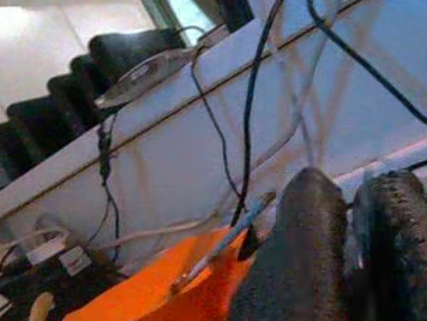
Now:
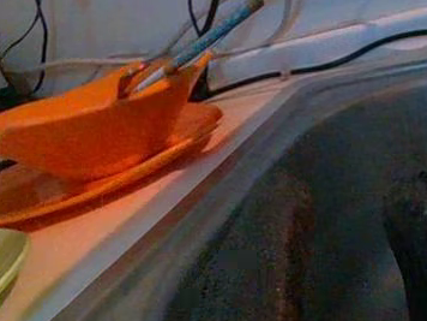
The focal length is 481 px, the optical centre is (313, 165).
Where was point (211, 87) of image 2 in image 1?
[259, 236]
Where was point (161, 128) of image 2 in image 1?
[215, 299]
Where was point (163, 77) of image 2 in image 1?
[207, 265]
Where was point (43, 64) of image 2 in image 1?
[117, 240]
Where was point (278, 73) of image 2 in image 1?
hidden
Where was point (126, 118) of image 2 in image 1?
[183, 303]
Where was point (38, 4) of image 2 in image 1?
[108, 192]
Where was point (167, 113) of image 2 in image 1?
[217, 287]
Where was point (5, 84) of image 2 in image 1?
[89, 262]
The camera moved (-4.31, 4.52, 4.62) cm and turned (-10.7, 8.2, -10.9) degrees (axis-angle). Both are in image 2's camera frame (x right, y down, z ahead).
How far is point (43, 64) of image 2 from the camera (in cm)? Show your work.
Match in image 1: (117, 240)
Lens distortion: small
Without the rotation = (117, 240) rotated by (10.7, -8.2, 10.9) degrees = (30, 104)
Shift in y = 104 - 64 = 40 px
Pixels from centre = 104 - 165 = -61 px
Depth = (focal length * move down - pixels from centre * move ahead) / shift = (481 * 4.52 - (-61) * 4.62) / 40 = (2174.12 - (-281.82)) / 40 = 2455.94 / 40 = 61.4 cm
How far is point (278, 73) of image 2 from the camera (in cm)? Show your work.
Match in image 1: hidden, so can't triangulate
Depth ≈ 50.6 cm
